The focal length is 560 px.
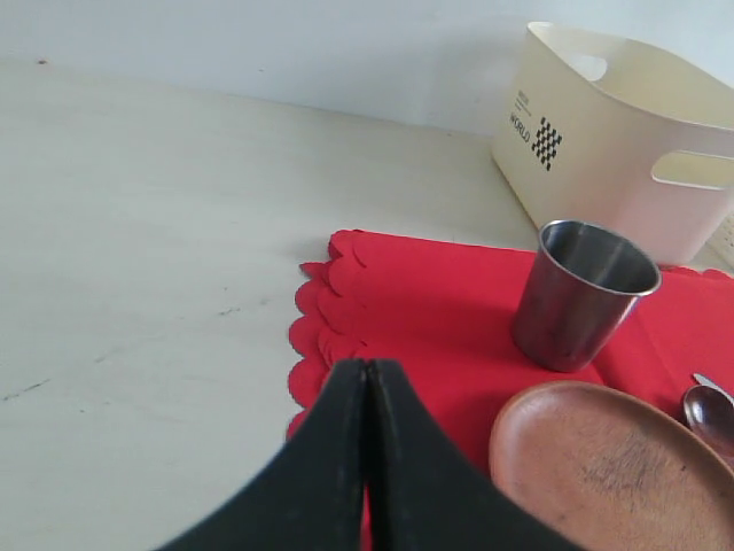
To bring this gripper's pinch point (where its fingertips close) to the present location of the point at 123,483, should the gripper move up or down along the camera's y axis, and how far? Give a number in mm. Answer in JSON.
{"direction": "down", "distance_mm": 73}

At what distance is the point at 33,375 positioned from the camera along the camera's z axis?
293 millimetres

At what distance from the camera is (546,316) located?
0.353 meters

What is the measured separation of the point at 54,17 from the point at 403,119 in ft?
1.232

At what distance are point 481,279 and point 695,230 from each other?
18.8 cm

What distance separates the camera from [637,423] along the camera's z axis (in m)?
0.329

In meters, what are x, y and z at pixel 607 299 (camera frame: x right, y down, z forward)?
(0.140, 0.028, 0.327)

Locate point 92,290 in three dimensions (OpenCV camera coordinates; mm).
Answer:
(-166, 25, 347)

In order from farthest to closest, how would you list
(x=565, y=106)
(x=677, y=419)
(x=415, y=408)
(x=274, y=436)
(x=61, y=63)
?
(x=61, y=63) → (x=565, y=106) → (x=677, y=419) → (x=274, y=436) → (x=415, y=408)

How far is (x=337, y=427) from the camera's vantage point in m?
0.087

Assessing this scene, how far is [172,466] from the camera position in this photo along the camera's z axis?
26.8 centimetres

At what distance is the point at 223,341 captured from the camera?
0.335m

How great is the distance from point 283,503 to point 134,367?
27.0 cm

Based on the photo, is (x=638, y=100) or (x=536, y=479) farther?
(x=638, y=100)

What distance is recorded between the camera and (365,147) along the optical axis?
1.939 feet

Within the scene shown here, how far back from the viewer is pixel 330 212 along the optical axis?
47.5 centimetres

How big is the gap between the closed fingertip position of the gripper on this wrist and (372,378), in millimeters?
17

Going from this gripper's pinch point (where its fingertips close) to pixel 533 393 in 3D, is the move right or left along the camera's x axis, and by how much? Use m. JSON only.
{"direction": "right", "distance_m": 0.096}

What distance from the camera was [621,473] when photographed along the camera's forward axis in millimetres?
307

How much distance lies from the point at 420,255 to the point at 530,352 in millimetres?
115

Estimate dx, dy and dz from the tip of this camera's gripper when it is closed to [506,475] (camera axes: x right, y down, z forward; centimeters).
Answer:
(6.9, 8.0, 16.4)

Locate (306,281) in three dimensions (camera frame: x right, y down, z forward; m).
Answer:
(-0.041, 0.022, 0.394)

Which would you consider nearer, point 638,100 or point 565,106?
point 565,106

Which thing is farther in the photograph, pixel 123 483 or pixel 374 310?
pixel 374 310

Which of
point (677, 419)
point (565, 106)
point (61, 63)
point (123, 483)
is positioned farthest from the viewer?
point (61, 63)

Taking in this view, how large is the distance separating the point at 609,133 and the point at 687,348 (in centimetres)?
17.2

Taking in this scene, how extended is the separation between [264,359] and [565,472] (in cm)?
17.5
